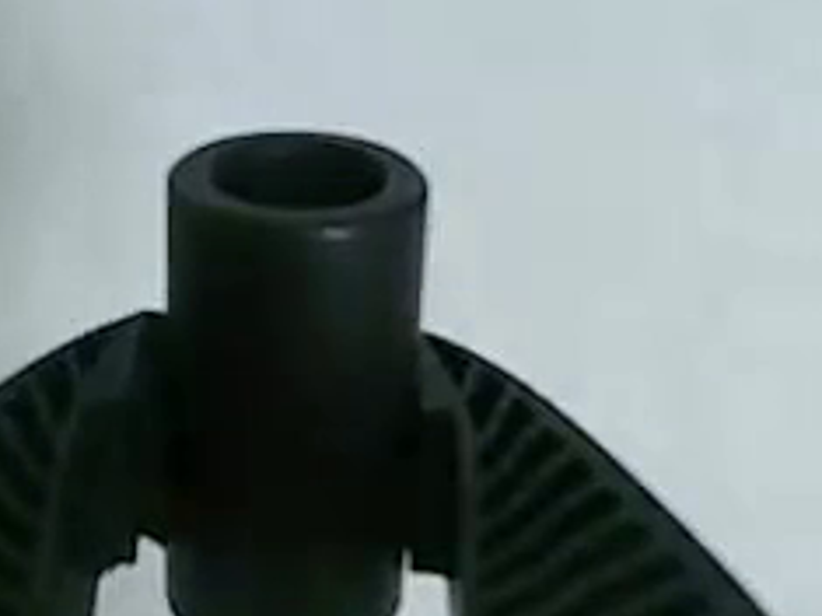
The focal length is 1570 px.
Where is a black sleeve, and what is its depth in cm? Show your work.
Position in the image: (292, 330)
Opposite edges: (167, 394), (436, 403)
Span in the image = √((436 − 167)² + (403 − 394)²) = 269 px
Physical span ≈ 2.2 cm
Depth = focal length × physical span / span in the image = 1570 × 2.2 / 269 = 12.8 cm
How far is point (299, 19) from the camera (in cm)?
17.1
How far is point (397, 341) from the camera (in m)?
0.125
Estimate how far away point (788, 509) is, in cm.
18.4
